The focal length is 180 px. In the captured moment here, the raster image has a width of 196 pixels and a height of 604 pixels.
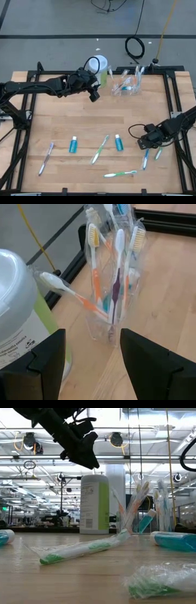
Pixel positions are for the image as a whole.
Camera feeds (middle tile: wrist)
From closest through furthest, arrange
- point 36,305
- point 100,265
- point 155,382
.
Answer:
point 155,382
point 36,305
point 100,265

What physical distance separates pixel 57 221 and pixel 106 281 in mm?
2317

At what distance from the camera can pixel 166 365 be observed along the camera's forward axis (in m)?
0.07

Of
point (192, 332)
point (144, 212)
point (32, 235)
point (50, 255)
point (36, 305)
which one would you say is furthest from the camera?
point (32, 235)

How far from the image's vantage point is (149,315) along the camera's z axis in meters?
0.36

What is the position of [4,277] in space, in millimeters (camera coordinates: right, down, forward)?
(-84, -22, 148)

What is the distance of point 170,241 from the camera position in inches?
18.79

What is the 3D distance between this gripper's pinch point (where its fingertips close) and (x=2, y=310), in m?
0.08

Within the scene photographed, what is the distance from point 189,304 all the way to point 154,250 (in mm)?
171

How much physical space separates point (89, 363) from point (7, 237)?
2437mm

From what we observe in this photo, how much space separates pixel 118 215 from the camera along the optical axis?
0.893 ft

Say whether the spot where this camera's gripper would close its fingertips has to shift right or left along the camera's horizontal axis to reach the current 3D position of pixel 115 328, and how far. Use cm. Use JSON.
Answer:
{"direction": "right", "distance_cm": 3.2}

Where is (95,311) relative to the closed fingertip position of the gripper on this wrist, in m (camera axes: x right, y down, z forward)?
(-0.002, -0.004, 0.175)

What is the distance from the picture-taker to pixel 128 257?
0.25 metres

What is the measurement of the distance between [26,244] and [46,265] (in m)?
0.53

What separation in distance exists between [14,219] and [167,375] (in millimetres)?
2988

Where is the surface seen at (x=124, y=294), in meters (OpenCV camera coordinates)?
(0.040, -0.011, 0.278)

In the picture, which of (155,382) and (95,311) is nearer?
(155,382)

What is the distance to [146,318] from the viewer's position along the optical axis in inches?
13.87

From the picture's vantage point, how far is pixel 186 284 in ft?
1.28

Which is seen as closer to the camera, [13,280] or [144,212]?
[13,280]

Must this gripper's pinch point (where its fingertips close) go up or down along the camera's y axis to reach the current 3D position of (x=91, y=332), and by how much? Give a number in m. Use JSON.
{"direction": "down", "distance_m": 0.037}

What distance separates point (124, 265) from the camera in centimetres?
26.0

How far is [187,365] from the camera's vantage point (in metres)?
0.07

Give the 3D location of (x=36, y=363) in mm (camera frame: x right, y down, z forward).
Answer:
(-22, 22, 62)

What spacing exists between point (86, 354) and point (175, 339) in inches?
6.20
